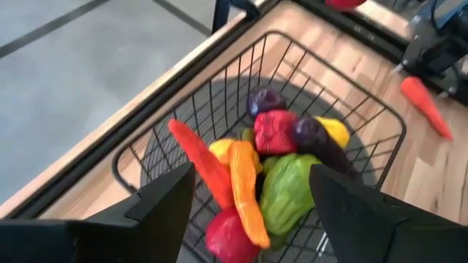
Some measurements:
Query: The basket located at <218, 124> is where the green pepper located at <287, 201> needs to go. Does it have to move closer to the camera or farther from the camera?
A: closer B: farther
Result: B
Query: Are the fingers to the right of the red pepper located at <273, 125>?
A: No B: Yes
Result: A
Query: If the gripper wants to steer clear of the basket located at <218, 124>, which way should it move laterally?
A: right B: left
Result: A
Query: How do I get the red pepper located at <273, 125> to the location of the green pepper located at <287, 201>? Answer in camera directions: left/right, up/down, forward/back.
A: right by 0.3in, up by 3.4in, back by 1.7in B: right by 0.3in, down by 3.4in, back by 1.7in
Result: B
